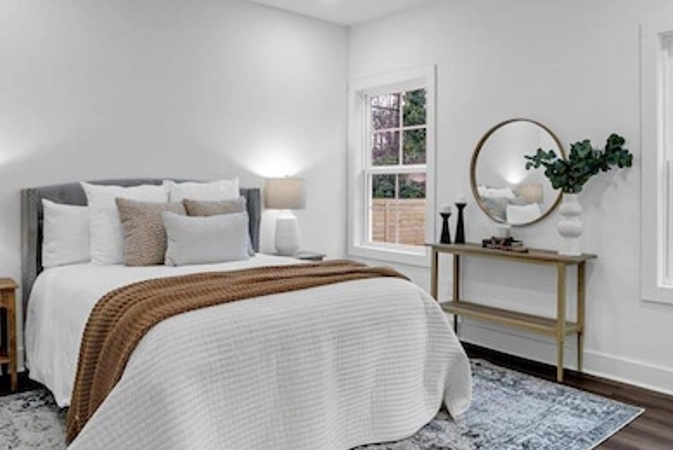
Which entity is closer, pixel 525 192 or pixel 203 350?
pixel 203 350

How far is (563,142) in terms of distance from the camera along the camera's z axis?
3.90 meters

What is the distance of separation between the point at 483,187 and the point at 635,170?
1.10 metres

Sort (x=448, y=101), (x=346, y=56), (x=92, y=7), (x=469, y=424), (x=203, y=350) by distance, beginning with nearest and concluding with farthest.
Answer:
(x=203, y=350) < (x=469, y=424) < (x=92, y=7) < (x=448, y=101) < (x=346, y=56)

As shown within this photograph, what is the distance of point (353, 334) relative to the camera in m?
2.59

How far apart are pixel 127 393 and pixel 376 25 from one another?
4.17 m

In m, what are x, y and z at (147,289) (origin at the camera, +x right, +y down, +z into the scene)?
(-0.81, 0.28, 2.53)

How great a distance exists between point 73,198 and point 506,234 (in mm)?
2945

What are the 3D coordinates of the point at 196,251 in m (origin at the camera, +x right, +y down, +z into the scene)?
(-0.82, 0.15, 3.45)

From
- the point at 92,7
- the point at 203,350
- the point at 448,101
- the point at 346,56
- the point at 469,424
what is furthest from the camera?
the point at 346,56

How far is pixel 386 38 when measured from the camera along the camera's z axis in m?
5.11

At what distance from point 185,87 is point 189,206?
1185mm

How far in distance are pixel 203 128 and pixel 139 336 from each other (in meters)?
2.74

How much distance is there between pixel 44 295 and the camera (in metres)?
3.26

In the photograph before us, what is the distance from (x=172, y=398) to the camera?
1.93m

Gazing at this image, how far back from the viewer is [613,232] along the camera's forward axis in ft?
12.0

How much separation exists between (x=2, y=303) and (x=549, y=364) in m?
3.43

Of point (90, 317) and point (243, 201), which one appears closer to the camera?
point (90, 317)

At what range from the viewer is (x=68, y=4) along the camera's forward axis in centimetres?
381

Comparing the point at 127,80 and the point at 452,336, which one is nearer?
the point at 452,336

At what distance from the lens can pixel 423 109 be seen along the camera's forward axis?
5.00 meters

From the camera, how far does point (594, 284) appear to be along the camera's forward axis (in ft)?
12.4

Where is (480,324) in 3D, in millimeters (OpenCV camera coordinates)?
(1078, 742, 4493)
